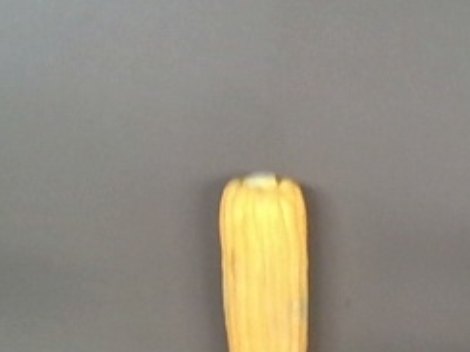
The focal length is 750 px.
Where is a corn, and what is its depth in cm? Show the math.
Pixel: (261, 220)
Endpoints: (223, 305), (308, 302)
Size in pixels = √((308 - 223)² + (305 - 302)²) = 85 px
Physical size ≈ 5.0 cm
Distance = focal length · physical size / size in pixels = 750 · 5.0 / 85 = 44.1 cm
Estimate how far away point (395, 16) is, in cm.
43.7
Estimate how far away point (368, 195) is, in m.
0.458
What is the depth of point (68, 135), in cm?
45.5
